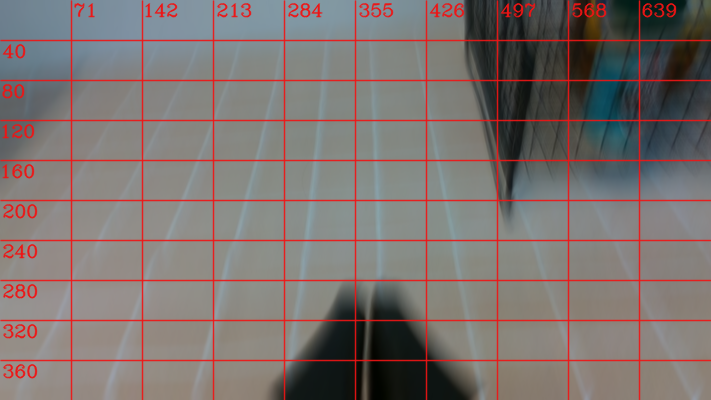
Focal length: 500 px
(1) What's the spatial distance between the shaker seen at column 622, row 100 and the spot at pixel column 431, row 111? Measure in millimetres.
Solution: 158
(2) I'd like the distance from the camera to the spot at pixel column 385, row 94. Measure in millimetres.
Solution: 467
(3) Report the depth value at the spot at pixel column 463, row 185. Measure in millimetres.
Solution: 359
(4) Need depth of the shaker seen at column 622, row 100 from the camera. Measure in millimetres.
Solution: 317
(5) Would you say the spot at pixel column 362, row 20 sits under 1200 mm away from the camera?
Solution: yes
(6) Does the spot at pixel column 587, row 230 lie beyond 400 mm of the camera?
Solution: no
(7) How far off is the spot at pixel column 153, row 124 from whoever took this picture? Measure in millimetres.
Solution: 467
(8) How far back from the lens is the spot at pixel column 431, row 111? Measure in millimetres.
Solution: 436
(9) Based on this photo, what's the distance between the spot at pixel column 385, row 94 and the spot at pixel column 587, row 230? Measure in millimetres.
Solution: 227
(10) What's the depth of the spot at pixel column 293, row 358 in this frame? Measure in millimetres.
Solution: 268
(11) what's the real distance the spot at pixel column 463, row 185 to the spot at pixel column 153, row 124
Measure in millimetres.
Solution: 293
